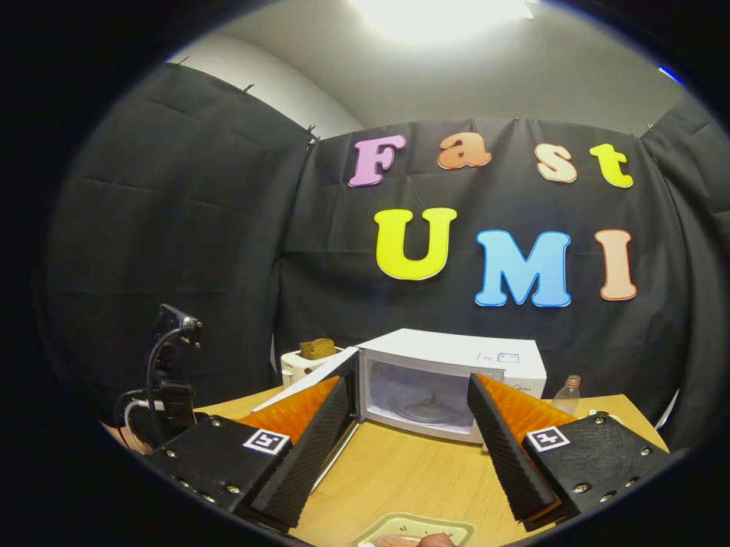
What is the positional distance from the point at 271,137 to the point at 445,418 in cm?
165.2

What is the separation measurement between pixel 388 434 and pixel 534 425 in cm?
55.0

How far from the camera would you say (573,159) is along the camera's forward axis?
662 millimetres

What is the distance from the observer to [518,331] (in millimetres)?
724

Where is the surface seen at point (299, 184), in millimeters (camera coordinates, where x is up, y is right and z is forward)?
(577, -394, 1307)

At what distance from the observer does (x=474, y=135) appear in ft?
2.99

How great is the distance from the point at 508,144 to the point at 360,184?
29.76 inches

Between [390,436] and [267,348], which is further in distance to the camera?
[267,348]

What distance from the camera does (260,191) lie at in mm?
1166

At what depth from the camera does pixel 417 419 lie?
1.598ft

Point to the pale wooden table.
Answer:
[404,475]

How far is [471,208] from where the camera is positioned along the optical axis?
88.1 centimetres

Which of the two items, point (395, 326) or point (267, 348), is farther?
point (267, 348)

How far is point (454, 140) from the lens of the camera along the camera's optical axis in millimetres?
958

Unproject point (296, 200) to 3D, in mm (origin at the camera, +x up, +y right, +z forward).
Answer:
(469, -404, 1304)

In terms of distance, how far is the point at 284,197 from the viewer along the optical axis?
4.090ft

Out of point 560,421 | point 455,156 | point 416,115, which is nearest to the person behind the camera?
point 560,421

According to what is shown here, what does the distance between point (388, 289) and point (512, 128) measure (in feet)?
3.54
